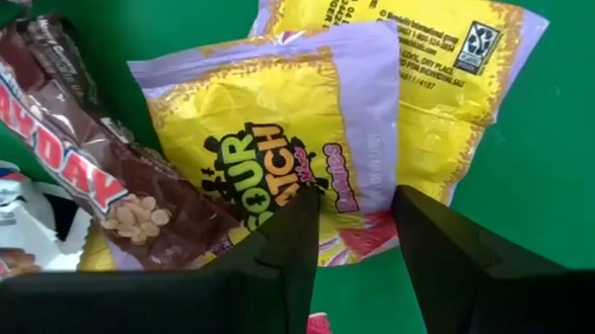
### If you reflected this image in a mirror held along its side edge, would the reflection show the brown bar at (x=87, y=181) to the right or left of the yellow packet at (x=274, y=167)?
right

### Cutting the photo along a vertical line between the yellow packet at (x=274, y=167) and the brown bar at (x=87, y=181), which half, right or left, would the brown bar at (x=87, y=181) end up in?
left

